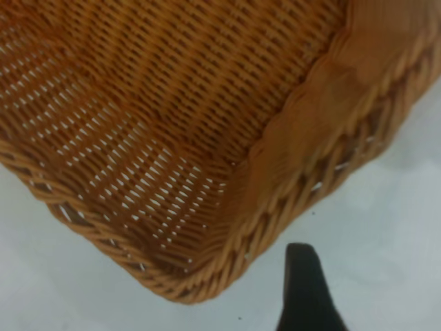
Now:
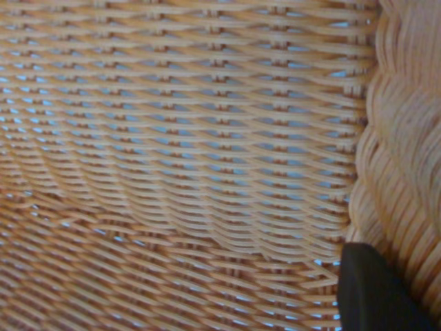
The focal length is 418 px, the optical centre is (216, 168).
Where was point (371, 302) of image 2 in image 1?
on the gripper
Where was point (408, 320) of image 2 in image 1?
on the gripper
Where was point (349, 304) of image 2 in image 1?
on the gripper
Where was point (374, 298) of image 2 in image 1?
on the gripper
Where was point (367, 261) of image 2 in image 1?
on the gripper
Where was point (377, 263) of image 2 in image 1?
on the gripper
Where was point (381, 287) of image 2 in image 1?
on the gripper
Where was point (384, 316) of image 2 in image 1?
on the gripper
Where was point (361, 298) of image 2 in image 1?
on the gripper
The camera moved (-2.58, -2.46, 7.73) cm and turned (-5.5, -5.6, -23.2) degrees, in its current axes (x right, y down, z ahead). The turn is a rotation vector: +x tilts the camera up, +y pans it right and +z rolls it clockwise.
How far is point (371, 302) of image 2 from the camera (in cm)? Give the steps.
In image 1: it moves with the camera, so can't triangulate
Estimated depth ≈ 9.3 cm
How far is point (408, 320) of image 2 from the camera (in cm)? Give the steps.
In image 1: it moves with the camera, so can't triangulate
Estimated depth ≈ 8.6 cm
